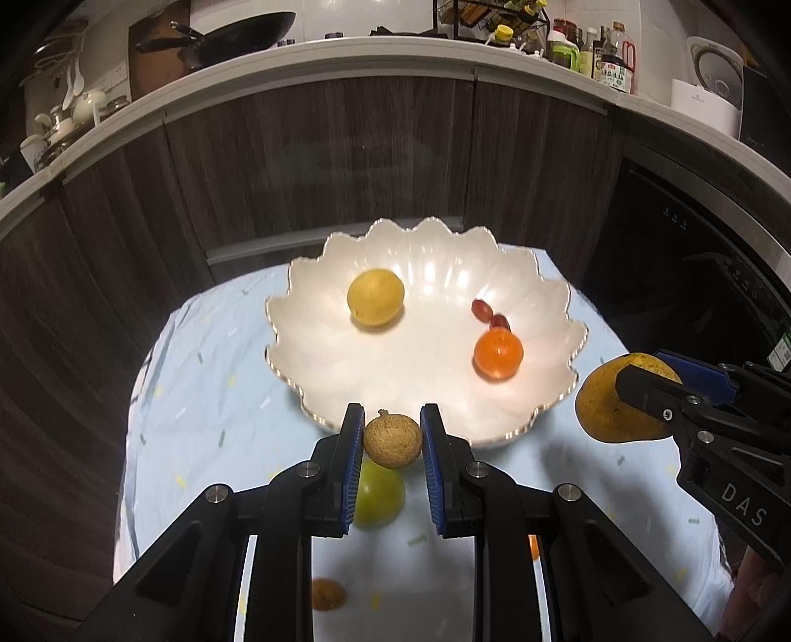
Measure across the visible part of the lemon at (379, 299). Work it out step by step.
Actual span ≈ 5.6 cm
Opposite edges: (346, 299), (403, 299)
Span in the image = 403 - 346 = 57 px
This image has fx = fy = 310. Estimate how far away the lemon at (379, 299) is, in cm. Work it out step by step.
Depth = focal length * actual span / span in the image = 310 * 5.6 / 57 = 30.5 cm
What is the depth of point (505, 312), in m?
0.318
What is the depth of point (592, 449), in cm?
21.4
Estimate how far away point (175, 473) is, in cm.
19.8
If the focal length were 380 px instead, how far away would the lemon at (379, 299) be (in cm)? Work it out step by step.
Depth = focal length * actual span / span in the image = 380 * 5.6 / 57 = 37.3 cm
